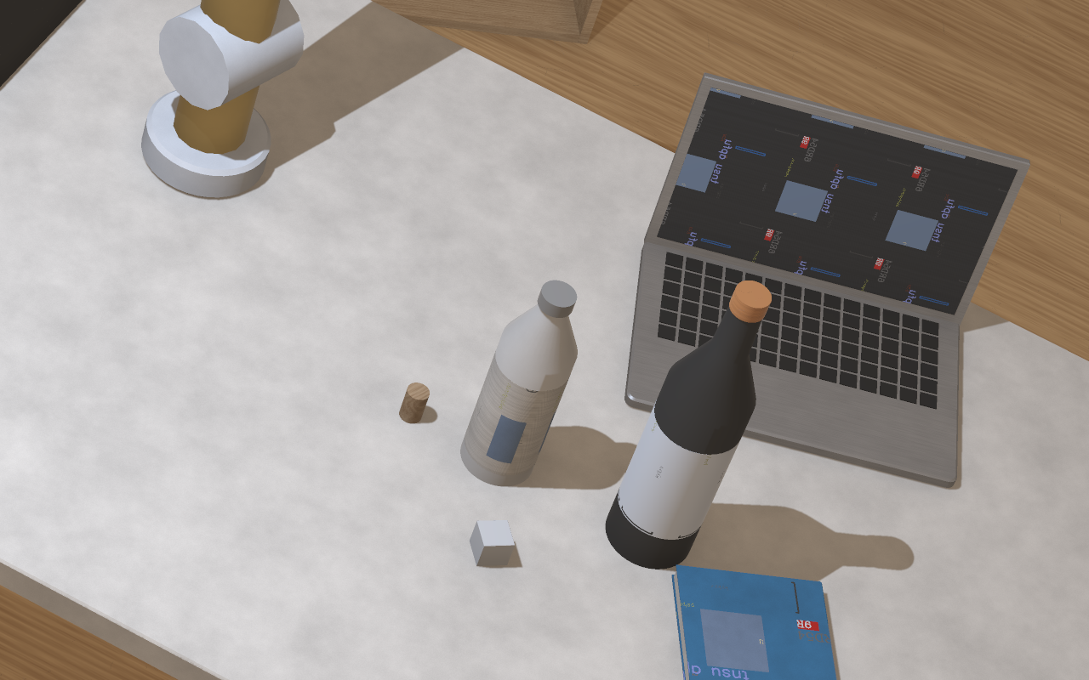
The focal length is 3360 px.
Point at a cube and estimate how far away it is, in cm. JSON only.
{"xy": [492, 542], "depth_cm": 276.5}
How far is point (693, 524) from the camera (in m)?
2.797
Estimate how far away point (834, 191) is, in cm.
303.8
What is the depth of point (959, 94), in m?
4.734
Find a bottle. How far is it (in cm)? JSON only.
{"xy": [522, 390], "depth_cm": 276.2}
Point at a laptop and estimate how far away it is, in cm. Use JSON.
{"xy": [834, 266], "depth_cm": 308.6}
